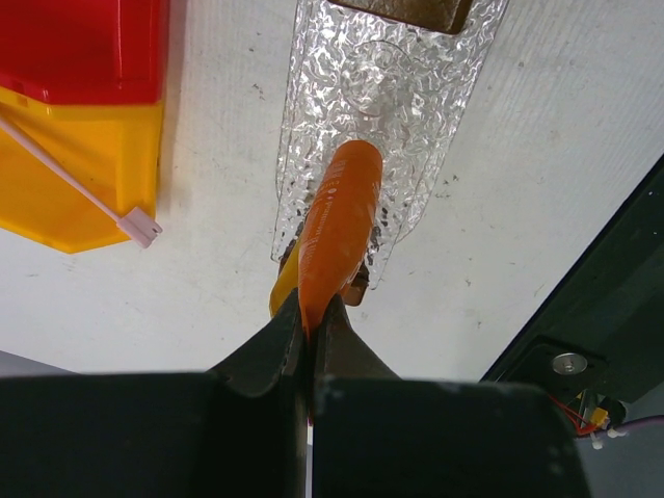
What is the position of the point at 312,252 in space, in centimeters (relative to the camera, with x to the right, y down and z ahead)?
(-0.7, 0.1, 13.8)

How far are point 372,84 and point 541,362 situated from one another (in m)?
0.316

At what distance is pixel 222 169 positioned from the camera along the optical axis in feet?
1.082

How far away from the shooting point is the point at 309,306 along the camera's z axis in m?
0.120

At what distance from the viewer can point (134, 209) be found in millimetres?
316

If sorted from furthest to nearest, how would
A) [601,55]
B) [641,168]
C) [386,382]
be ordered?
1. [641,168]
2. [601,55]
3. [386,382]

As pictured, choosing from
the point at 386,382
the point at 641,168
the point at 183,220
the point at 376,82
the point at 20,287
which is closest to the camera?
the point at 386,382

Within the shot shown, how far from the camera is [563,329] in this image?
1.183 feet

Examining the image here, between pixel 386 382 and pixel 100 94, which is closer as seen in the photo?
pixel 386 382

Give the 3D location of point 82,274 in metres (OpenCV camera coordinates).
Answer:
(-0.276, 0.029, 0.446)

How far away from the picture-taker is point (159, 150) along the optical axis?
1.076ft

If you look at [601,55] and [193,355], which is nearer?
[601,55]

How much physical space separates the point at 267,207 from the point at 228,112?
82 millimetres

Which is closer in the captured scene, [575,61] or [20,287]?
[575,61]

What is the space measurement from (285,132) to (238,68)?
53 mm

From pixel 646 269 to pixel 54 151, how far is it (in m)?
0.486

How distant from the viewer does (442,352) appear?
16.24 inches

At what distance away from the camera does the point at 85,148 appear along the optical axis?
33.8 cm

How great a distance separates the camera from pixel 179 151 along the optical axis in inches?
12.87

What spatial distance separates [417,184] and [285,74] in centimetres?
12.2

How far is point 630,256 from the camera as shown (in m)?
0.305

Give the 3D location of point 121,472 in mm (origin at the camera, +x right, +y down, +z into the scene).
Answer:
(-15, 16, 29)
